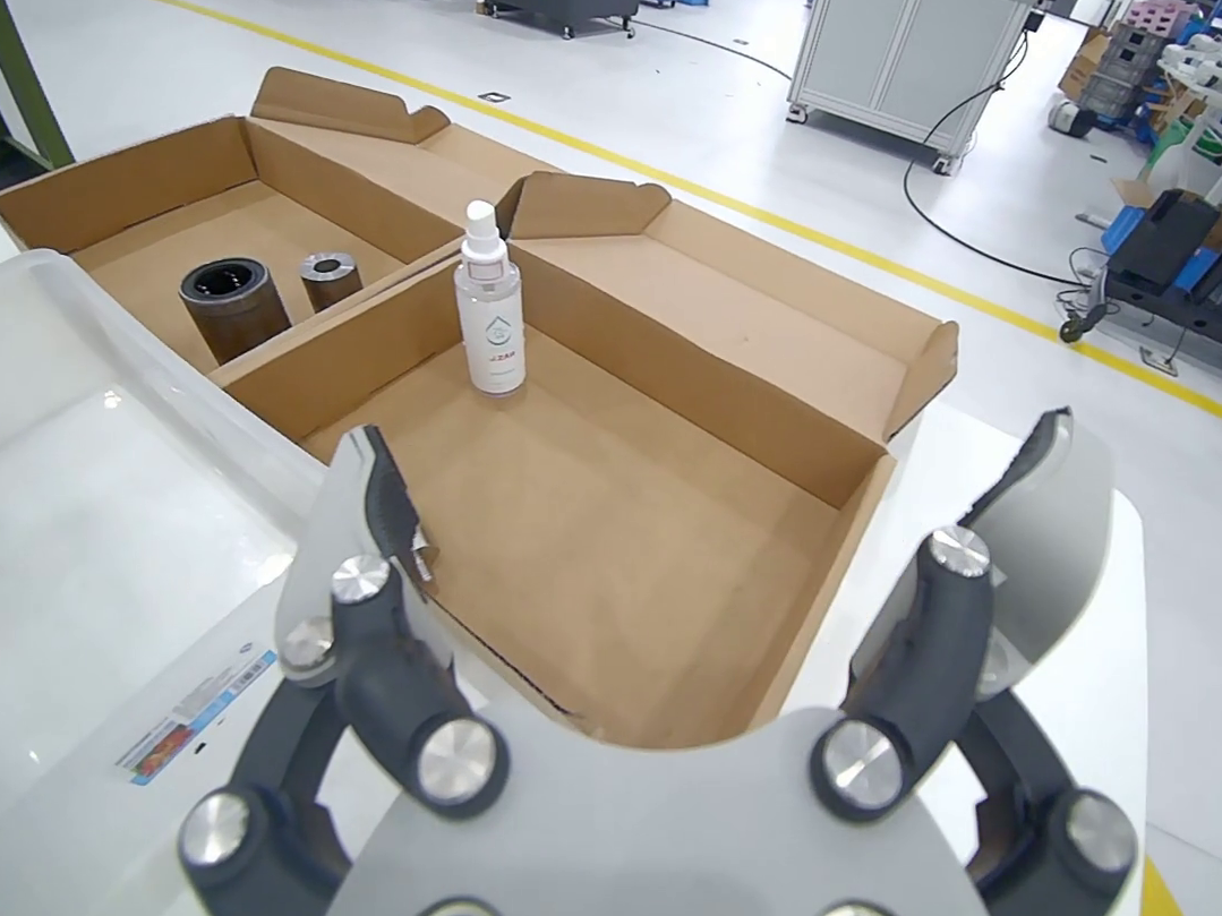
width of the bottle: 4.1 centimeters
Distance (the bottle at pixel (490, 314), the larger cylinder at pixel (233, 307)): 16.3 centimeters
